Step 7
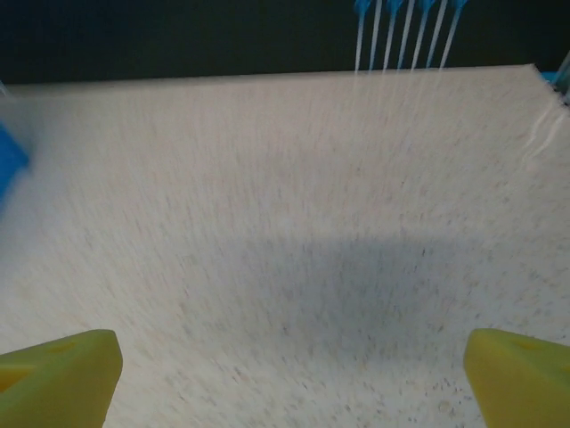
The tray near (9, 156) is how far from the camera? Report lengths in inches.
14.3
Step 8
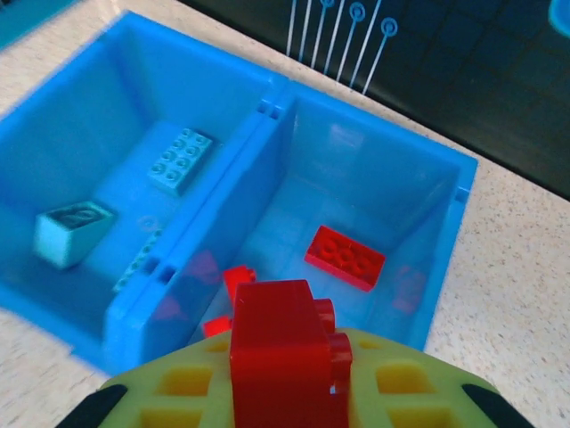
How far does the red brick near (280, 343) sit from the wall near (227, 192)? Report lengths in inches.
6.5
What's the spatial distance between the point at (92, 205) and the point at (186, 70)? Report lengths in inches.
5.8
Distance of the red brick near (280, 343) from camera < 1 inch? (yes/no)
no
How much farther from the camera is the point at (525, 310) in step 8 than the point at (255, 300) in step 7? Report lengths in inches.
1.9
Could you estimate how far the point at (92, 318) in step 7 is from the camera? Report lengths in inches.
10.8
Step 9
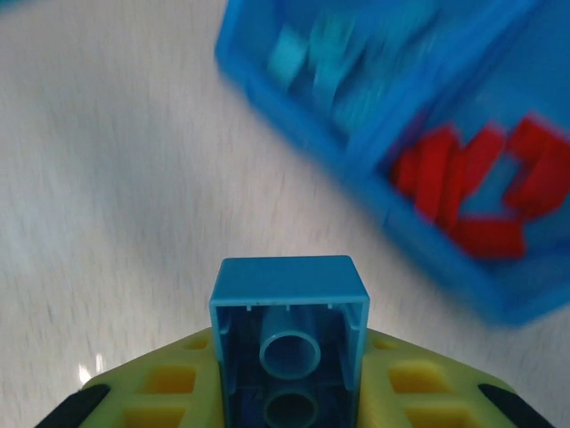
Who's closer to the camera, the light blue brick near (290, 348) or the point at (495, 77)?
light blue brick near (290, 348)
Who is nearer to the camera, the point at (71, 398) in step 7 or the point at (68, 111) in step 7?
point at (71, 398) in step 7
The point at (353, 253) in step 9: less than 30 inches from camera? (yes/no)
yes
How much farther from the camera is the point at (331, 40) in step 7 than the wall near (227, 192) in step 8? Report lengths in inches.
8.4
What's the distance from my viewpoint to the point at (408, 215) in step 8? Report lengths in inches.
12.0
